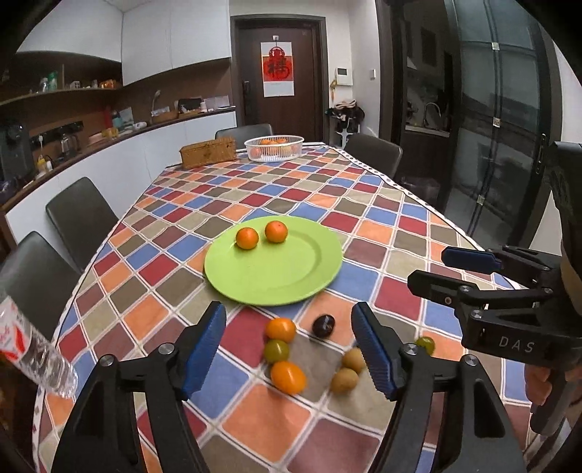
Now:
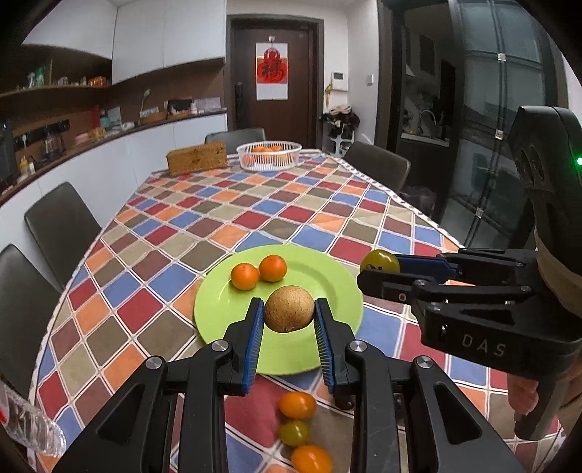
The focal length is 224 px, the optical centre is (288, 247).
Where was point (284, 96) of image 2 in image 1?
[291, 93]
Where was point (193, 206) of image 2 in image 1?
[205, 192]
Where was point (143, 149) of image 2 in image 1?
[156, 147]
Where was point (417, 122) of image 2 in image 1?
[422, 114]
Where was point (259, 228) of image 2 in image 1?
[262, 205]
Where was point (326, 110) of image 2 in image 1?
[331, 105]
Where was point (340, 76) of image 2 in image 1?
[344, 72]
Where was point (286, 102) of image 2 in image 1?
[292, 98]
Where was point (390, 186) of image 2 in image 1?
[384, 171]
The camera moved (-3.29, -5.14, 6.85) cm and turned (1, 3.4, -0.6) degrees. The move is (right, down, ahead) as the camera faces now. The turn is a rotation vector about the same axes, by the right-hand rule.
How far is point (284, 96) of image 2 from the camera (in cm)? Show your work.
In image 1: (291, 93)
Lens distortion: too large to triangulate
Estimated depth ≈ 198.2 cm
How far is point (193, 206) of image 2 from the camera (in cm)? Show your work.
In image 1: (205, 192)
Lens distortion: too large to triangulate
Estimated depth ≈ 55.9 cm
